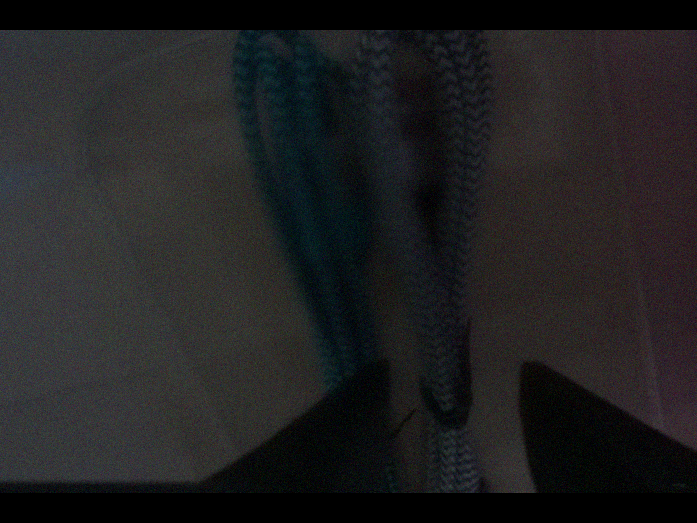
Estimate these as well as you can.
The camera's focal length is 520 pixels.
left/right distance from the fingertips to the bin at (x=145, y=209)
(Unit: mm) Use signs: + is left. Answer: 70
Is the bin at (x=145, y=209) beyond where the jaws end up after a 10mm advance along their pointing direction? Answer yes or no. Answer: yes
